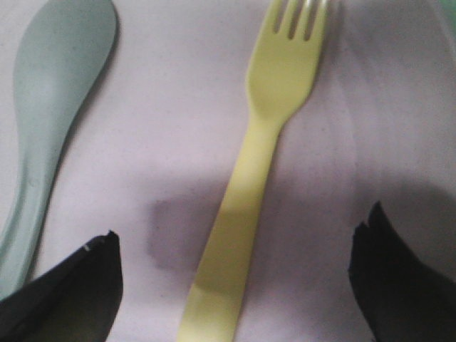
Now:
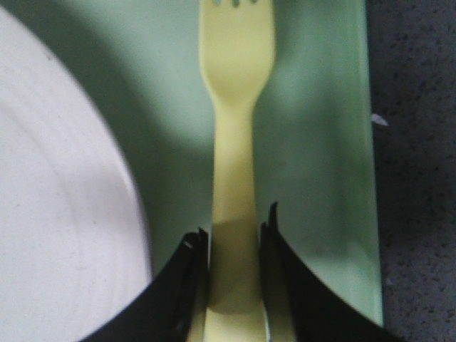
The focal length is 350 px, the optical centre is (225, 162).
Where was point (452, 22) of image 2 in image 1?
out of view
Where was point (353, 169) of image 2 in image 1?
out of view
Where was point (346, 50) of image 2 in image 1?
out of view
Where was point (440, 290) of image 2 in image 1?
out of view
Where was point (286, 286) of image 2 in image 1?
on the gripper
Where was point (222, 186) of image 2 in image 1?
moved
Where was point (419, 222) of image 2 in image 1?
out of view
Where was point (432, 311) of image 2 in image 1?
out of view
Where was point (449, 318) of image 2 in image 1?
out of view
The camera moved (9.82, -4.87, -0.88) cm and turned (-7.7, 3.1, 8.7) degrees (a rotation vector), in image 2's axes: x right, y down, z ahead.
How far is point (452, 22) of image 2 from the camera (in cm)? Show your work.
Same point in image 1: out of view, so can't triangulate
Depth by eye ~ 13.1 cm
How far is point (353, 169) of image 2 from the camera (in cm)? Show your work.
Same point in image 1: out of view, so can't triangulate
Depth by eye ~ 13.7 cm
